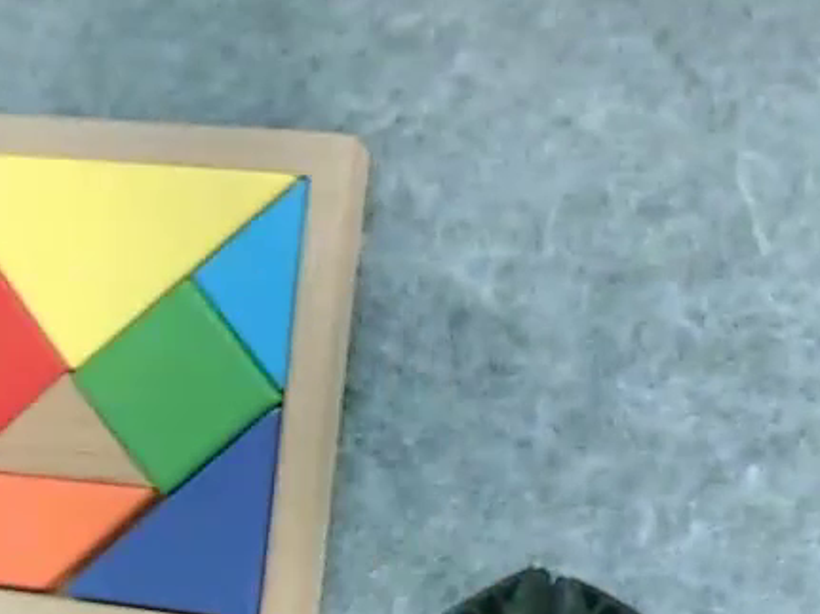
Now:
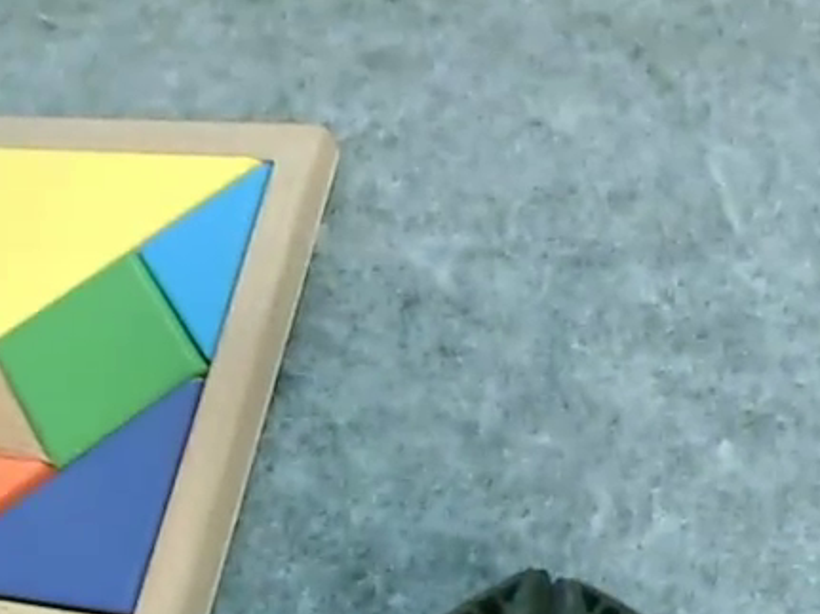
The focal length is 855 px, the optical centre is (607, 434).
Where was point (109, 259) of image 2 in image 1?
[166, 285]
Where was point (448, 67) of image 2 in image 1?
[470, 51]
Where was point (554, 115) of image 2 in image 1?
[582, 112]
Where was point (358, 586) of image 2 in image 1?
[442, 585]
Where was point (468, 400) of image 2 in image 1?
[521, 417]
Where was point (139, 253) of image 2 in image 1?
[194, 279]
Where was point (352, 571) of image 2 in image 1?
[435, 572]
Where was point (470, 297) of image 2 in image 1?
[514, 314]
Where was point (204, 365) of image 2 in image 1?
[276, 390]
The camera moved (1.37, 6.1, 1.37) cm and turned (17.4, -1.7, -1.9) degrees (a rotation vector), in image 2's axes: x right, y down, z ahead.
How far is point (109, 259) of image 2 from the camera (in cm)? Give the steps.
In image 1: (166, 285)
Lens distortion: small
Corrected for the turn = (166, 285) rotated by (-17.4, 1.7, 1.9) degrees = (202, 533)
Disparity in y = 533 - 259 = 274 px
Pixels from centre = 533 - 434 = 99 px
Depth = (focal length × move down - pixels from centre × move ahead) / disparity = (855 × 6.1 - 99 × 1.37) / 274 = (5215.5 - 135.63) / 274 = 5079.87 / 274 = 18.5 cm
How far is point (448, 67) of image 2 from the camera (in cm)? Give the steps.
In image 1: (470, 51)
Lens distortion: small
Corrected for the turn = (470, 51) rotated by (-17.4, 1.7, 1.9) degrees = (514, 331)
Disparity in y = 331 - 67 = 264 px
Pixels from centre = 331 - 434 = -103 px
Depth = (focal length × move down - pixels from centre × move ahead) / disparity = (855 × 6.1 - (-103) × 1.37) / 264 = (5215.5 - (-141.11)) / 264 = 5356.61 / 264 = 20.3 cm
